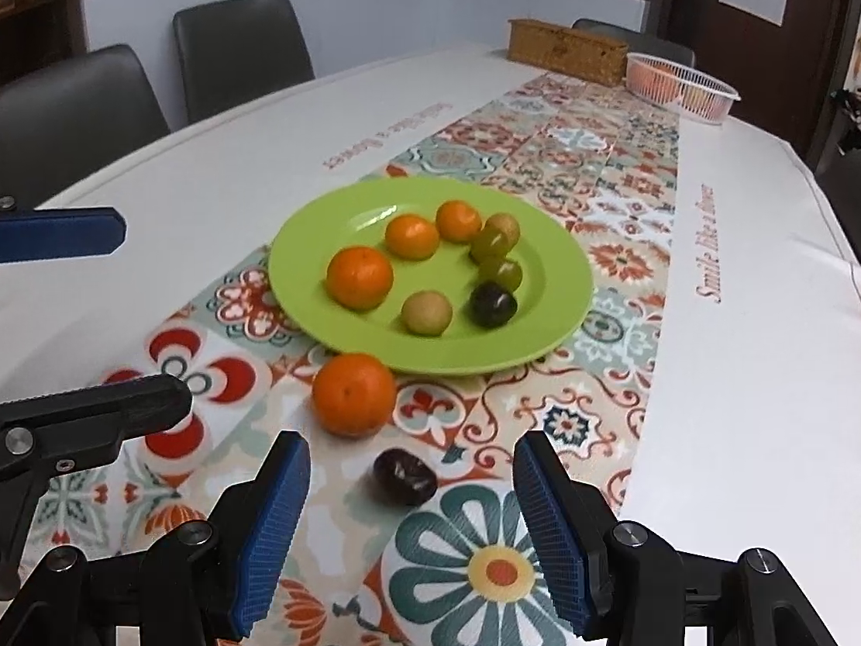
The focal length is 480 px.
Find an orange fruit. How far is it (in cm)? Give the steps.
Location: (355, 388)
Endpoints: (311, 395), (395, 395)
Span in pixels = 395 − 311 = 84 px
Real span ≈ 3.9 cm
Distance = focal length × real span ÷ span in pixels = 480 × 3.9 ÷ 84 = 22.3 cm
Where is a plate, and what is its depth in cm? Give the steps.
Location: (557, 287)
Endpoints: (269, 276), (591, 276)
Span in pixels = 591 − 269 = 322 px
Real span ≈ 21.1 cm
Distance = focal length × real span ÷ span in pixels = 480 × 21.1 ÷ 322 = 31.5 cm
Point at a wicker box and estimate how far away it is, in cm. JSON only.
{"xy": [561, 49], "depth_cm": 86.5}
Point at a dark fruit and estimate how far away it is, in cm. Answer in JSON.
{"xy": [492, 305], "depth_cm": 27.3}
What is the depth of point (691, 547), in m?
0.184
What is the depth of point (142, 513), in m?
0.186
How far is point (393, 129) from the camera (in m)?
0.547
